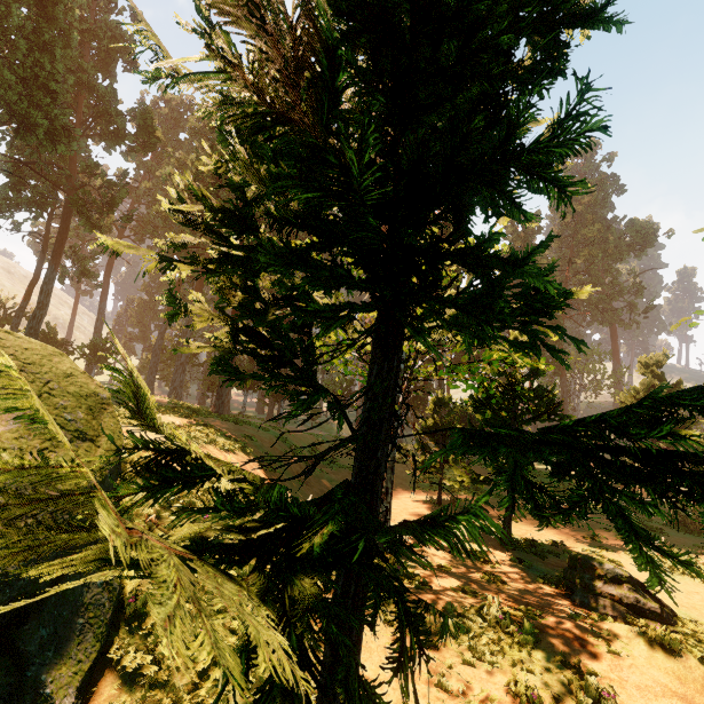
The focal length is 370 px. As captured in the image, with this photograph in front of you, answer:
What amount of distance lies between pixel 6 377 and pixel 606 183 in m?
74.0

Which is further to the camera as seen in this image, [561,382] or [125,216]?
[561,382]

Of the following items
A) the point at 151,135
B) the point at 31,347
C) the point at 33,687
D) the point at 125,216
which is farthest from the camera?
the point at 151,135

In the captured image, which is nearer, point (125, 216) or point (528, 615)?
point (528, 615)

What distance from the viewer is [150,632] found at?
18.2ft

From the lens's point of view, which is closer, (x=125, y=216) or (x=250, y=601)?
(x=250, y=601)

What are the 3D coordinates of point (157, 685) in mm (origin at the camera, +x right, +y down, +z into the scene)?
(-2702, 4616, 5039)

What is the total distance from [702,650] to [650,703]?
2.05 meters

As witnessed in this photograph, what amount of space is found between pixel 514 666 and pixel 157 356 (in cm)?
3627

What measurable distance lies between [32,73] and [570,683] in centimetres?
3002

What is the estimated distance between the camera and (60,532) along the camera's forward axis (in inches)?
52.3

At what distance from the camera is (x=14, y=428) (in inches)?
206

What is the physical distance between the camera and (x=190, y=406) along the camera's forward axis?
2108 centimetres

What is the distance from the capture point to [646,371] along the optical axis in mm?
31260

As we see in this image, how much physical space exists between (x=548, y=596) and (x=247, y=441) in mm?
12947

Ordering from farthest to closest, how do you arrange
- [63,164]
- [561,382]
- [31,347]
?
[561,382], [63,164], [31,347]

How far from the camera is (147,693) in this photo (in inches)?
191

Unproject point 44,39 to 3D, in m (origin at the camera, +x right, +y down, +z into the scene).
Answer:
(-15.36, -15.56, 18.00)

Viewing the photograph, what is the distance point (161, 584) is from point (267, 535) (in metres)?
1.65

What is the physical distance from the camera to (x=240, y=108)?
83.1 inches

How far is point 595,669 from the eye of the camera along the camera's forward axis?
23.4ft

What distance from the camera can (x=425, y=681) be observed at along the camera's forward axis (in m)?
6.49

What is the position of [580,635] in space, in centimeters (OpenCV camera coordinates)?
(491, 610, 795)
